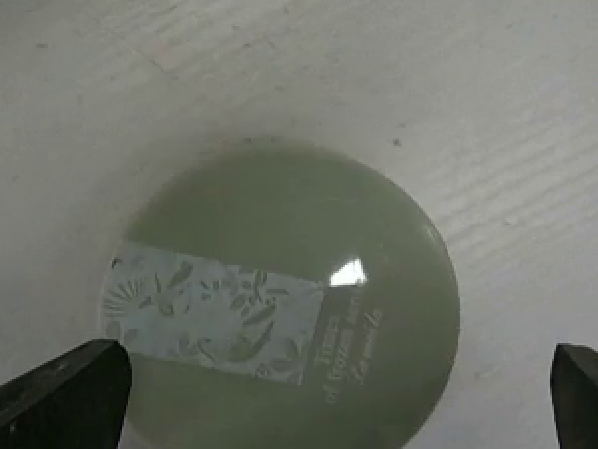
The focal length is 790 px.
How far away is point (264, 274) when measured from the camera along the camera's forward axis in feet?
0.529

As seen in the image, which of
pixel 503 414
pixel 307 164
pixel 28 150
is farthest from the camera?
pixel 503 414

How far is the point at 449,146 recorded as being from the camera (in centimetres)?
19.1

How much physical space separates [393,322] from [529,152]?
0.060 m

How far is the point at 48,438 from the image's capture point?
0.385 feet

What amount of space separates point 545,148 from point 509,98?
1.6 cm

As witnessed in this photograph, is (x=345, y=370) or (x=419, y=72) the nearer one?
(x=345, y=370)

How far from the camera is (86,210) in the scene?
184 millimetres

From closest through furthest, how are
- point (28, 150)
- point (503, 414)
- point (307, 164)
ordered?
point (307, 164)
point (28, 150)
point (503, 414)

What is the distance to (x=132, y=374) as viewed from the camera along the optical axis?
0.162 m

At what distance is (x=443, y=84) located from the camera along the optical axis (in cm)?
18.8

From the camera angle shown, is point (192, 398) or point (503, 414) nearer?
point (192, 398)

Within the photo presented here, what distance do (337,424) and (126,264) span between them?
0.183ft

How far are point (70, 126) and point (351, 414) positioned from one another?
3.52 inches

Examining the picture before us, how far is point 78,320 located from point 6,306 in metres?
0.016

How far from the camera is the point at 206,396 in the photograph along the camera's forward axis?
0.164 metres

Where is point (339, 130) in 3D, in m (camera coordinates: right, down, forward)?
(0.010, -0.022, 0.187)

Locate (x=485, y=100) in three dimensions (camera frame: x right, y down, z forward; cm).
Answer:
(4.6, -3.0, 19.0)

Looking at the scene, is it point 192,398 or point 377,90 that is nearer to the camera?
point 192,398

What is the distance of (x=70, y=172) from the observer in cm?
18.3

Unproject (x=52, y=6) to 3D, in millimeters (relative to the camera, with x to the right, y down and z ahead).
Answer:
(-53, -47, 178)

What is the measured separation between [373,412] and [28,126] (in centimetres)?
9.9

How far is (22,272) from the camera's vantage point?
0.606 feet
